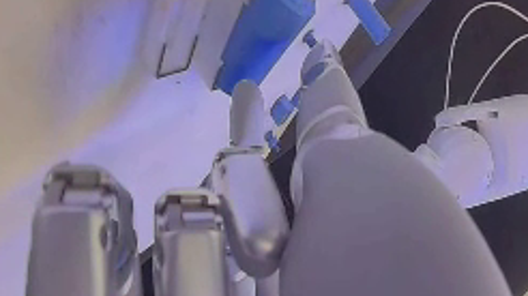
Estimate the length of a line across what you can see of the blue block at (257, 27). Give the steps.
Real span ~ 2.5 cm
Edge pixels: (239, 18), (288, 44)
Span in the image = sqrt((288 - 239)**2 + (44 - 18)**2) = 55 px
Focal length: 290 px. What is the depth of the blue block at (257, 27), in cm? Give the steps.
Depth = focal length * real span / span in the image = 290 * 2.5 / 55 = 13.2 cm
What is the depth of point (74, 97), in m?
0.10
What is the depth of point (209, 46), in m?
0.13
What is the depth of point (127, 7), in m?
0.09
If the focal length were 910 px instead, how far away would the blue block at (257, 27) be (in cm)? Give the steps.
Depth = focal length * real span / span in the image = 910 * 2.5 / 55 = 41.4 cm
